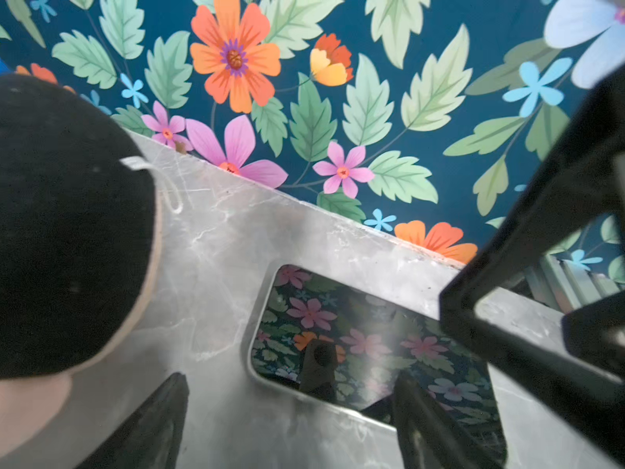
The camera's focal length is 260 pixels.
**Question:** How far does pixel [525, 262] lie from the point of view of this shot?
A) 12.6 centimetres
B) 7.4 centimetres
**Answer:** B)

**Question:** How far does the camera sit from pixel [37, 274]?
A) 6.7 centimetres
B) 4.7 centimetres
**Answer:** A)

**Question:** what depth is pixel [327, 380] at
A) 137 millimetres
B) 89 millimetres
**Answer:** A)

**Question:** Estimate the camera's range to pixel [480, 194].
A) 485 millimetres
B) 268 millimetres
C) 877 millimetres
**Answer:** B)

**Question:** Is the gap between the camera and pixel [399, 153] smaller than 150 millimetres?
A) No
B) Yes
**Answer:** A)

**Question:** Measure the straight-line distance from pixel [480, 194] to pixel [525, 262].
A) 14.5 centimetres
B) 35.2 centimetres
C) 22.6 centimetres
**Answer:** C)

